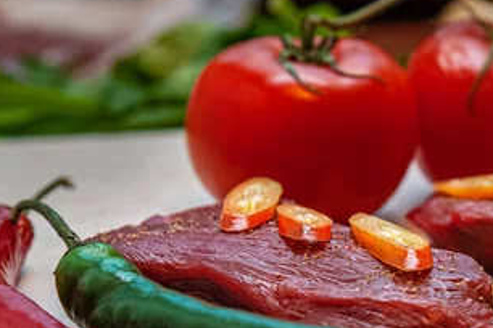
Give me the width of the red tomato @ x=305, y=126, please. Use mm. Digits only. 74
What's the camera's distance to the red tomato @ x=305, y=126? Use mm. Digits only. 556
